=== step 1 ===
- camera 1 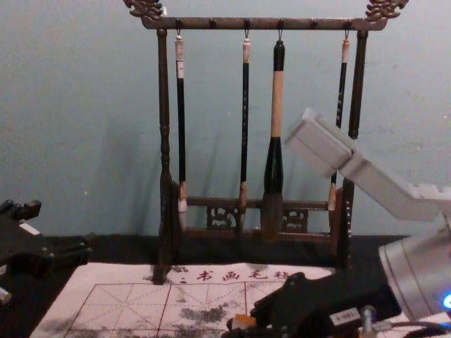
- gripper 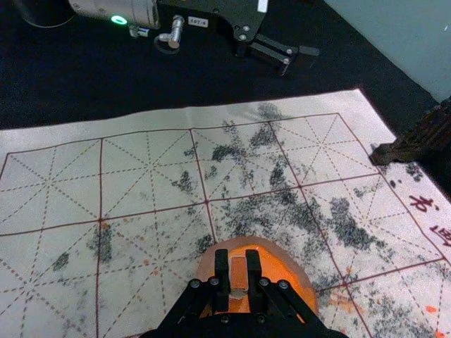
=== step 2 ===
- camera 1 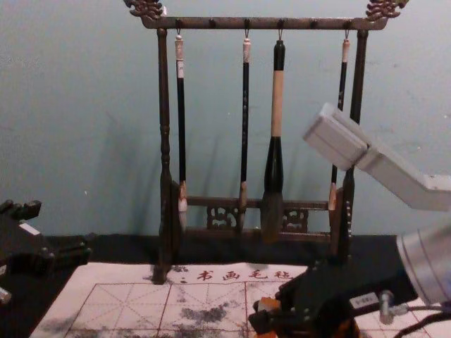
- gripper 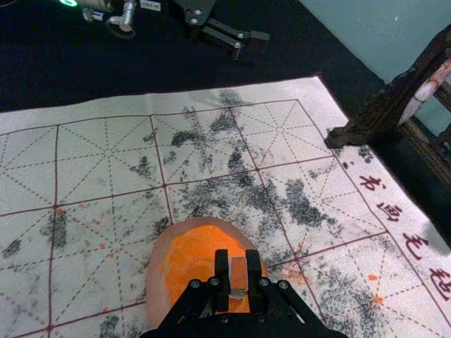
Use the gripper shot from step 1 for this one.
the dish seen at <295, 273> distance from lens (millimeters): 216
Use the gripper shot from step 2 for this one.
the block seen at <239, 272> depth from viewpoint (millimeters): 155
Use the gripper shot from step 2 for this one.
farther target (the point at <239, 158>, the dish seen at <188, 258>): point at <239, 158>
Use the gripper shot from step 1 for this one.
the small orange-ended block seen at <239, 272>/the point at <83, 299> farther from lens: point at <83, 299>
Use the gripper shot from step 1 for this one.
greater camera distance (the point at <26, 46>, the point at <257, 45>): point at <26, 46>
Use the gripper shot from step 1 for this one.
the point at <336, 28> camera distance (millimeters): 508
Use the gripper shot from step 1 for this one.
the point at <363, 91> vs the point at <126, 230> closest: point at <126, 230>
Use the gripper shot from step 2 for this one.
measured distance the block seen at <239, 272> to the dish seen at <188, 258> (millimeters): 75
